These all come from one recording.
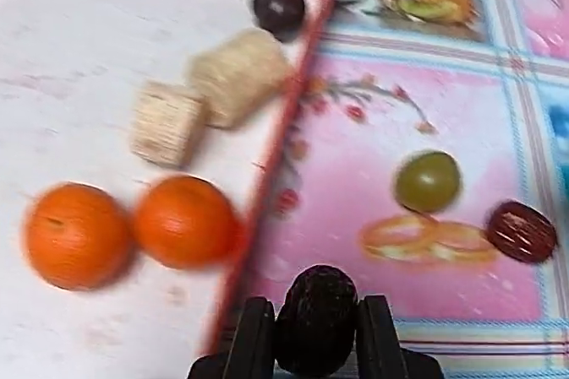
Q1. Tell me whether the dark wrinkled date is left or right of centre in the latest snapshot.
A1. right

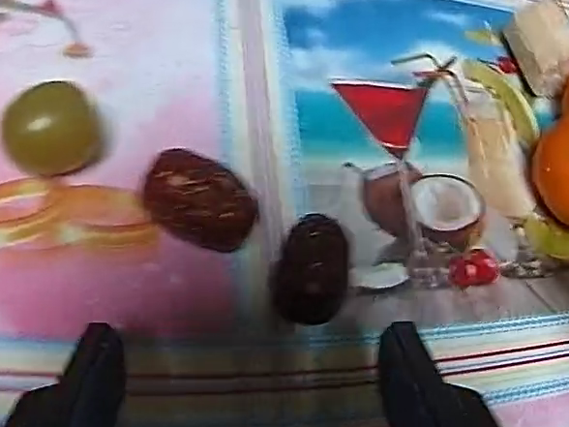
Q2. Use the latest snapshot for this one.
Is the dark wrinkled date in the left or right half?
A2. left

